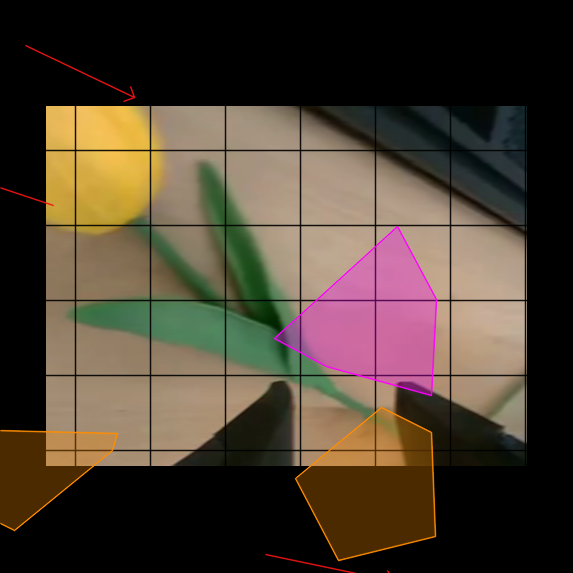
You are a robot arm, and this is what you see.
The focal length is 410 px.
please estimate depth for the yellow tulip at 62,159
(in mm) 89mm
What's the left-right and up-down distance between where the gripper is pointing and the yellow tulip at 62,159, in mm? Left 64mm / up 61mm
